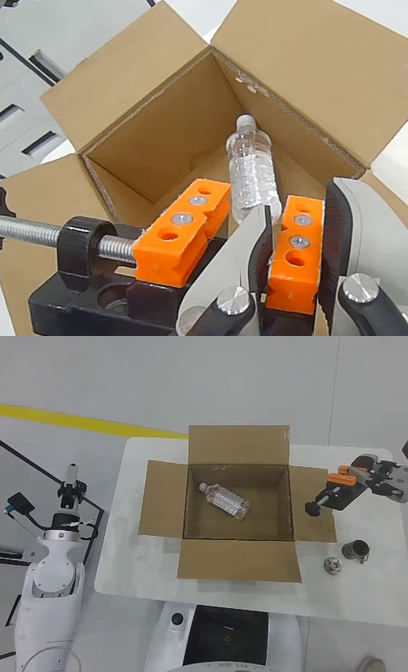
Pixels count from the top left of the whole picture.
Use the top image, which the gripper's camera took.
Question: how far away is the box @ (304, 41) from pixel (229, 97)
Answer: 194 millimeters

Question: Is it pixel (229, 97) or the box @ (304, 41) that's farther from the camera?
Answer: Pixel (229, 97)

Question: How far apart, point to point, are pixel (86, 96) and pixel (139, 204)?
Answer: 166 millimeters

Question: What's the depth to pixel (206, 109)?
Answer: 569 millimeters

